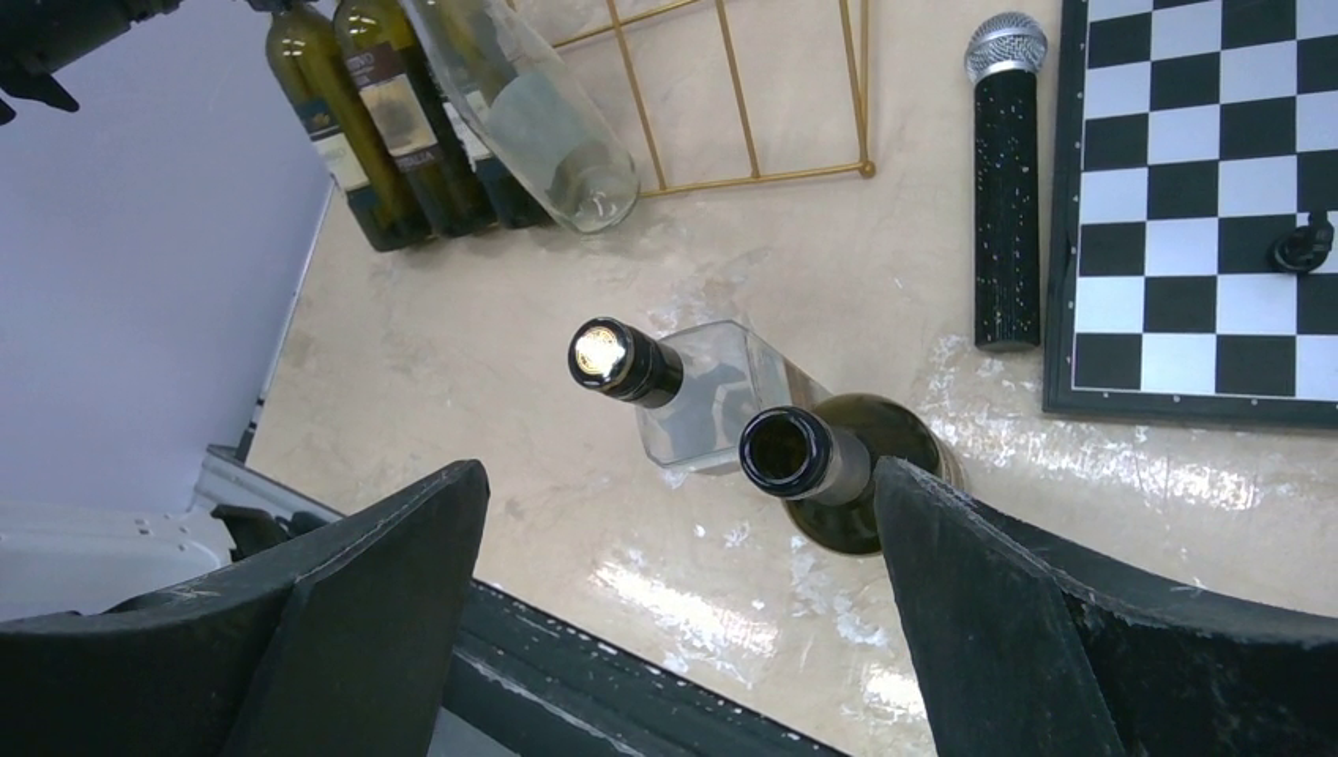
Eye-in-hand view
1. What's the range from the camera to the dark green wine bottle located at x=382, y=51?
The camera's distance to the dark green wine bottle located at x=382, y=51 comes out to 556 mm.
2. Any idea how wide the black cap located at x=625, y=366 is?
The black cap located at x=625, y=366 has a width of 28 mm.
3. Let me check the distance from the microphone located at x=1005, y=51 to the black cap located at x=625, y=366.
As the crow flies, the microphone located at x=1005, y=51 to the black cap located at x=625, y=366 is 370 mm.
4. Who's closer to the camera, the black cap located at x=625, y=366 or the chessboard?
Between the black cap located at x=625, y=366 and the chessboard, the lens is nearest to the black cap.
